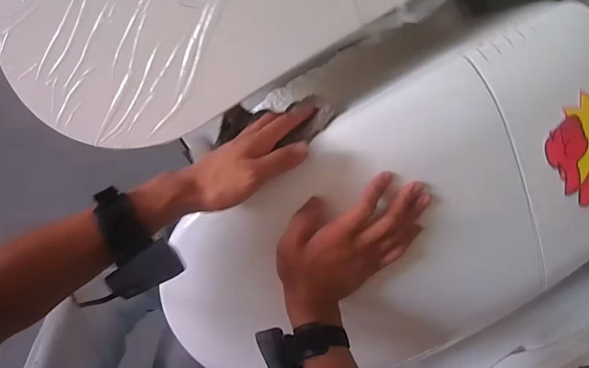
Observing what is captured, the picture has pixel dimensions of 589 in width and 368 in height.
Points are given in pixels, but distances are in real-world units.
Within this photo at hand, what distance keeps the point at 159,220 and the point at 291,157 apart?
0.444 ft

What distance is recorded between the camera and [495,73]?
0.395m

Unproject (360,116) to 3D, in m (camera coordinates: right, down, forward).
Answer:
(0.071, -0.071, 0.428)

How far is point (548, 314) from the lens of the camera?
60.4cm

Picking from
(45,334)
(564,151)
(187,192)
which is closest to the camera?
(187,192)

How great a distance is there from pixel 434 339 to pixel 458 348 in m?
0.262

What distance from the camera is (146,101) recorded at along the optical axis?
42.3 centimetres

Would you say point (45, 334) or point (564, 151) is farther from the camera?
point (45, 334)

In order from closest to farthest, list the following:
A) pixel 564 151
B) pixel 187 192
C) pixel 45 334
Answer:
pixel 187 192 < pixel 564 151 < pixel 45 334

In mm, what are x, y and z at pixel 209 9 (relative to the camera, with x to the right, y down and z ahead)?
(-90, -183, 393)

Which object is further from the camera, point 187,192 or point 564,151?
point 564,151

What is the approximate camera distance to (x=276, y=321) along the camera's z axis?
0.512m

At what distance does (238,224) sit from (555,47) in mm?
425

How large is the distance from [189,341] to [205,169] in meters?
0.290

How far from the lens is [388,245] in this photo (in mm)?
422

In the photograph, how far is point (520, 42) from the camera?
384 millimetres

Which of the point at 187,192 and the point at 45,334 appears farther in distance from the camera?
the point at 45,334

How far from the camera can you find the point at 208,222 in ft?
1.533

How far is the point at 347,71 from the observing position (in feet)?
2.539

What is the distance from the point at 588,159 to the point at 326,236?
0.344m

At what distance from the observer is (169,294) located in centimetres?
50.5

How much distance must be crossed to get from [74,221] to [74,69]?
7.81 inches

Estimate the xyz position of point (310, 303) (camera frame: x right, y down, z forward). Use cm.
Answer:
(1.7, 13.0, 42.8)
